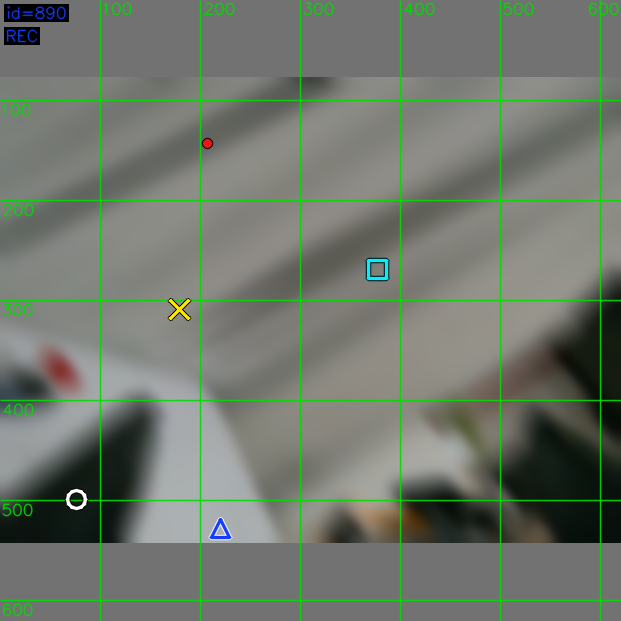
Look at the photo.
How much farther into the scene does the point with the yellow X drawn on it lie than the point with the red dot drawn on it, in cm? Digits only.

23.3

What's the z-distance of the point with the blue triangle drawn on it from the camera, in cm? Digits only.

72.6

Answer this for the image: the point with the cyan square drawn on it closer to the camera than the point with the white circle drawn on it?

No.

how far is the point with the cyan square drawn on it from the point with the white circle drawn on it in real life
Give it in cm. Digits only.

74.7

